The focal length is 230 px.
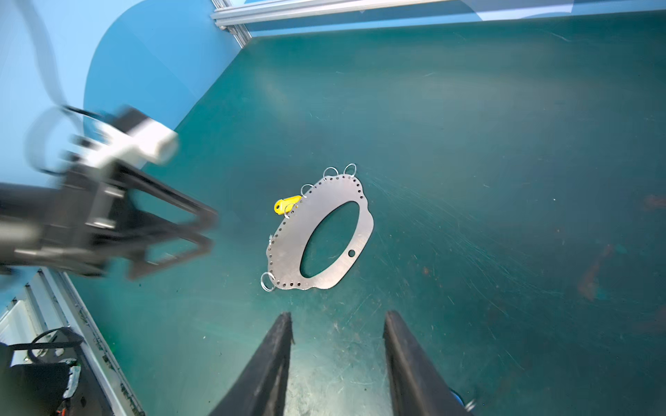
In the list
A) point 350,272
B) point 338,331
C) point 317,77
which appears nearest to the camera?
point 338,331

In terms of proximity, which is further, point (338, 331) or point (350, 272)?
point (350, 272)

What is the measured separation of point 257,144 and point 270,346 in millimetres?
432

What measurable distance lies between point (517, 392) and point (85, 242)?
1.120ft

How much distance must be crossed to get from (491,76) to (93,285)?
753mm

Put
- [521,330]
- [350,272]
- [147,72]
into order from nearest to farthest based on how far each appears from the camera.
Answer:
[521,330] → [350,272] → [147,72]

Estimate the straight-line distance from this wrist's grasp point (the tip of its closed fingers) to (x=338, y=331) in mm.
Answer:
188

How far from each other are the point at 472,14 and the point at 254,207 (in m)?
0.503

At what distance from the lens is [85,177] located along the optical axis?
160 mm

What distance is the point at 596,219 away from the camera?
229 mm

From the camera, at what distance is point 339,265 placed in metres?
0.292

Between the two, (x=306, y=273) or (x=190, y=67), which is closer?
(x=306, y=273)

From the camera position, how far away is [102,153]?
0.546 ft

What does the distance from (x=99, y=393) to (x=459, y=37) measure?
0.746 m

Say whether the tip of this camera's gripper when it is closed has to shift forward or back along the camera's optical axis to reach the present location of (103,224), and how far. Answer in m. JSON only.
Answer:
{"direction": "forward", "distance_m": 0.060}

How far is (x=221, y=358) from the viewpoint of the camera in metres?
0.284

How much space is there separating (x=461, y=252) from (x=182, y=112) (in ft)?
2.367

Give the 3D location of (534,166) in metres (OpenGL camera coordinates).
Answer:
(0.232, 0.025, -0.272)

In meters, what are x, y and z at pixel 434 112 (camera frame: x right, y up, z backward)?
(0.150, 0.110, -0.356)

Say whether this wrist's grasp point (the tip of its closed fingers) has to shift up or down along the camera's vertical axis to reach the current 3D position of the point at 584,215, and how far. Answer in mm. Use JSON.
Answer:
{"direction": "up", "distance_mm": 25}

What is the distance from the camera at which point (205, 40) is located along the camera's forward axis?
2.141ft

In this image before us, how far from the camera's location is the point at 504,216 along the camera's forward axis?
257 millimetres

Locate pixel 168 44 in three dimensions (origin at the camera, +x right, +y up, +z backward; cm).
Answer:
(-42.3, 34.2, -58.9)

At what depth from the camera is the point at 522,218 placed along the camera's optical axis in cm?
25.1

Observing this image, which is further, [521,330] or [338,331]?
[338,331]

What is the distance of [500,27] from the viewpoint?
0.397 m

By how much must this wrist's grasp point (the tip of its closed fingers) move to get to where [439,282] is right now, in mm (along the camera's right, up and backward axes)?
(111, -41, -154)
